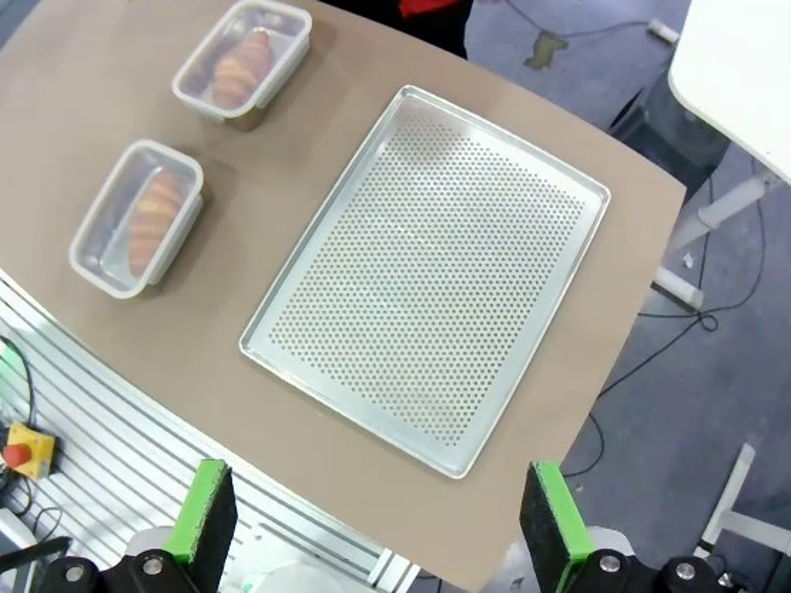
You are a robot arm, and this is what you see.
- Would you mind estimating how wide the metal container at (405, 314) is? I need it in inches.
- I'd say 12.2 inches.
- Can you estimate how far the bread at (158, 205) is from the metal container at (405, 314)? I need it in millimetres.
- About 336 millimetres apart.
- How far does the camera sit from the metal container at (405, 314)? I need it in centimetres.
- 60.4 centimetres from the camera.
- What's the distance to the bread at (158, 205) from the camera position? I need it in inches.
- Approximately 23.6 inches.
